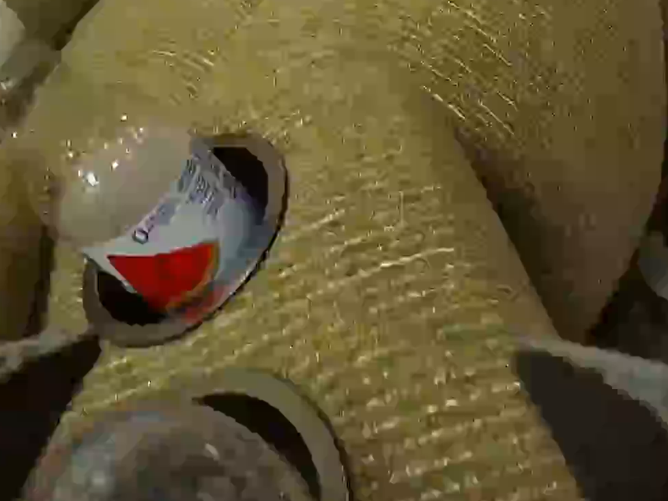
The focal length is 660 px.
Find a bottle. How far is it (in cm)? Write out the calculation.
Location: (126, 187)
Edges: (40, 218), (130, 98)
Apparent size = √((130 − 40)² + (218 − 98)²) = 150 px
True size ≈ 5.7 cm
Distance = focal length × true size / apparent size = 660 × 5.7 / 150 = 25.1 cm
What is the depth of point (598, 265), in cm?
54.7
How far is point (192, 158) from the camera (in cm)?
25.7
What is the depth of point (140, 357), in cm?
25.6
